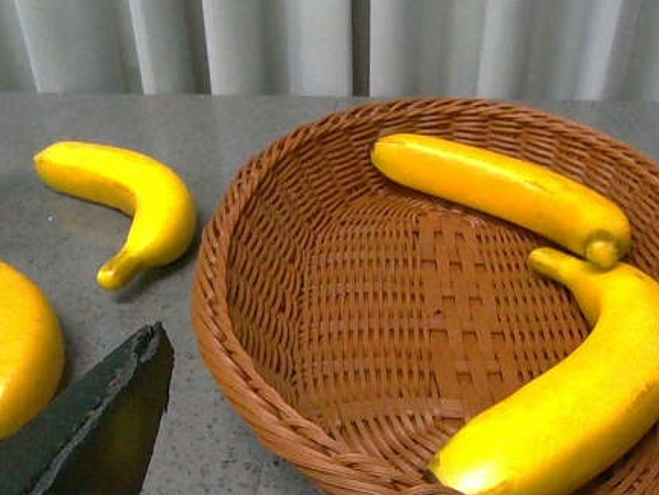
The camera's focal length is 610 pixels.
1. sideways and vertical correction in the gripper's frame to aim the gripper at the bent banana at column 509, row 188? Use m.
0.091m to the right, then 0.111m down
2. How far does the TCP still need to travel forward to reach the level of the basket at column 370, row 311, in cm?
17.8cm
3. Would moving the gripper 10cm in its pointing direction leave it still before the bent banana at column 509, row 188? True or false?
True
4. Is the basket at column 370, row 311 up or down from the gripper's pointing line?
Down
